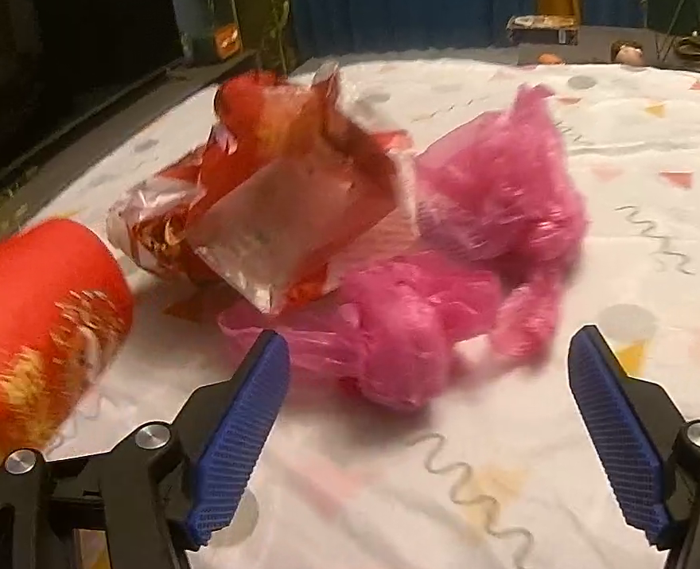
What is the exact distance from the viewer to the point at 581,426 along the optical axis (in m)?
0.172

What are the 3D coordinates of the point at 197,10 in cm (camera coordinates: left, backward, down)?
(78.7, -203.7, -127.7)

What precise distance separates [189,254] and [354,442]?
0.114 metres

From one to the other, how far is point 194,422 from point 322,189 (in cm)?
13.8

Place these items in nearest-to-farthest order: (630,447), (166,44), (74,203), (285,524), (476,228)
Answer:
1. (630,447)
2. (285,524)
3. (476,228)
4. (74,203)
5. (166,44)

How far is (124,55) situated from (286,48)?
970 millimetres

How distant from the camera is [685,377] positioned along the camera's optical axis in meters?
0.173

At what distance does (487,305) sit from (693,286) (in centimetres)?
12.4

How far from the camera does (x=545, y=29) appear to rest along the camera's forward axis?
1.416 metres

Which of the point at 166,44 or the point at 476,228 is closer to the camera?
the point at 476,228

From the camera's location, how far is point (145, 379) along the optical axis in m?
0.235

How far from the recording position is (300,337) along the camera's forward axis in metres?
0.196

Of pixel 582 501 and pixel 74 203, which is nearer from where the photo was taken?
pixel 582 501

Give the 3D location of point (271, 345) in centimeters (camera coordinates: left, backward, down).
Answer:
(1.9, -11.5, 1.5)

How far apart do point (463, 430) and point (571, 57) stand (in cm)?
141.3

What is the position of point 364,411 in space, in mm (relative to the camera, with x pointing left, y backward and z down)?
(-5, -201, 53)

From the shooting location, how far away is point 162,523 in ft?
0.209

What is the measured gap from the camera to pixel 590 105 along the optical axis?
1.306 feet

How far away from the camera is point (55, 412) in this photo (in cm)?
11.2

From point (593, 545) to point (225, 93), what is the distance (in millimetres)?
218

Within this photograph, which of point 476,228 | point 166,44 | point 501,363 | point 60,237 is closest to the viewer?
point 60,237

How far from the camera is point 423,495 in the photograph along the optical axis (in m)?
0.166

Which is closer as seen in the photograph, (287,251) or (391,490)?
(391,490)
